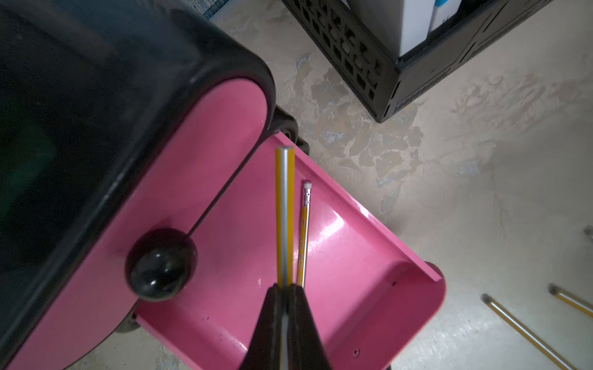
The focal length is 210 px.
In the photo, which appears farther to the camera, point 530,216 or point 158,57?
point 530,216

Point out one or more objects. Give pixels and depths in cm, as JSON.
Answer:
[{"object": "stored pencil", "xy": [303, 233], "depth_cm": 17.2}, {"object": "held pencil", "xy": [284, 218], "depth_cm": 7.8}]

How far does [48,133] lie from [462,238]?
0.285 metres

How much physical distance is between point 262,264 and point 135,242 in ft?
0.347

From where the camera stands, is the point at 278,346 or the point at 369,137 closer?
the point at 278,346

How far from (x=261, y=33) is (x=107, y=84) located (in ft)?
0.854

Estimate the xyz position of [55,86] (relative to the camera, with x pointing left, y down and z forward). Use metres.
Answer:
(0.089, -0.034, 0.079)

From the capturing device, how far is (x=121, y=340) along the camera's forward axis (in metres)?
0.278

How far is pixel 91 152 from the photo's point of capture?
0.237 feet

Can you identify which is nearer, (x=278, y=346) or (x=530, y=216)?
(x=278, y=346)

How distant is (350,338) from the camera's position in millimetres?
175

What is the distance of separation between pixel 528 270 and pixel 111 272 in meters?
0.299

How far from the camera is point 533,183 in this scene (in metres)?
0.184

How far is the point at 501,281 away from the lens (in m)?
0.181

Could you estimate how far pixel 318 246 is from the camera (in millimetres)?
176

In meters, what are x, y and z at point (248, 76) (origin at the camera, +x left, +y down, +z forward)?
(0.016, -0.039, 0.082)

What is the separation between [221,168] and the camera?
108mm

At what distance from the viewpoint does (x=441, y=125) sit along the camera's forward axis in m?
0.208
